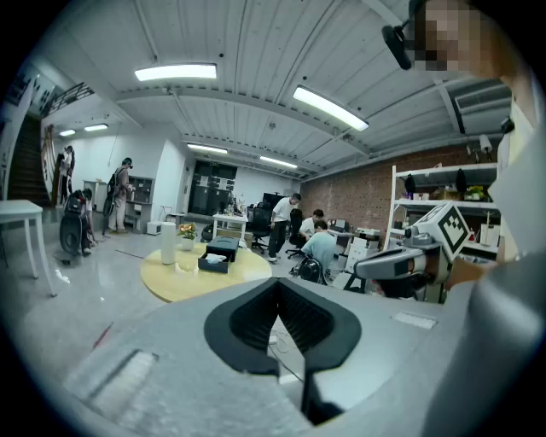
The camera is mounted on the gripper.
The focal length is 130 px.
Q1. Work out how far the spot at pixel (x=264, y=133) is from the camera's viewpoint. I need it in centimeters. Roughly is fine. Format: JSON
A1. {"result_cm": 300}

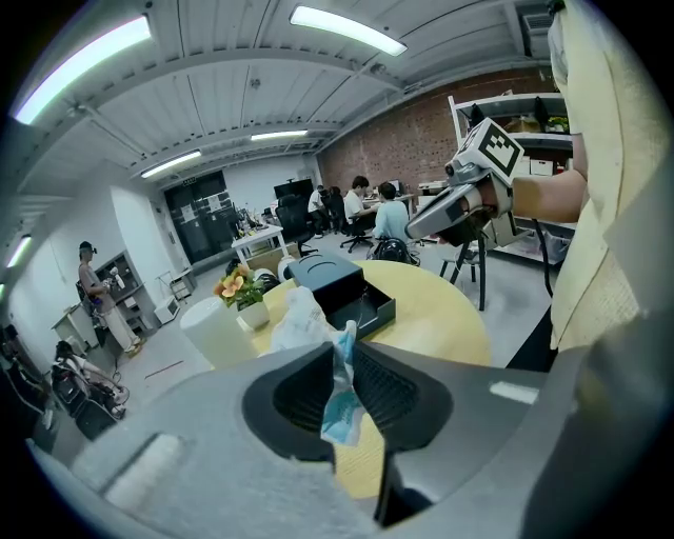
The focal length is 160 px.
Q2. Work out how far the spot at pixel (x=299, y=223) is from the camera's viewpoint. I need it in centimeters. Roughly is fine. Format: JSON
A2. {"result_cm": 258}

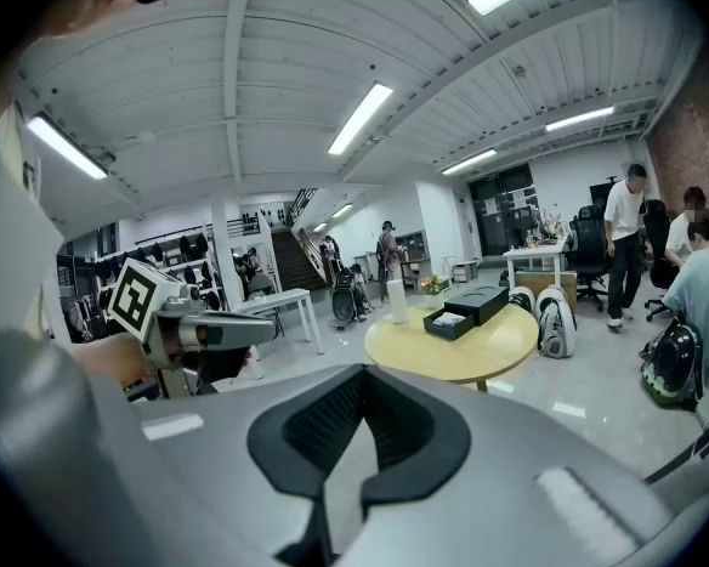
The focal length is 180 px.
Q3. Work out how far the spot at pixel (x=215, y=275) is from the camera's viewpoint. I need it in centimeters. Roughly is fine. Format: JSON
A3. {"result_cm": 268}

